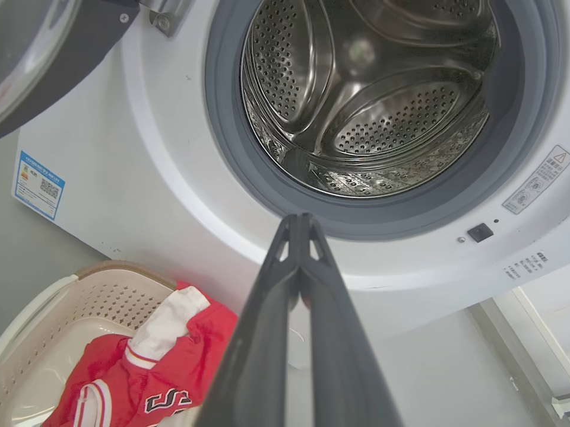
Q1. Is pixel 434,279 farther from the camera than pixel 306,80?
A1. no

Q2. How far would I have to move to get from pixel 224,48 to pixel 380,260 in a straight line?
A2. Roughly 12.8 inches in a straight line.

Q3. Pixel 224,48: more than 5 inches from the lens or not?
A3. yes

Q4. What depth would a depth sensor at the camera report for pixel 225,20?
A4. The camera is 10.8 inches from pixel 225,20.

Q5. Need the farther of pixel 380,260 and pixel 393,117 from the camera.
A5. Pixel 393,117, I'd say.

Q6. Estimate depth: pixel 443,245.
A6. 14.6 inches from the camera.

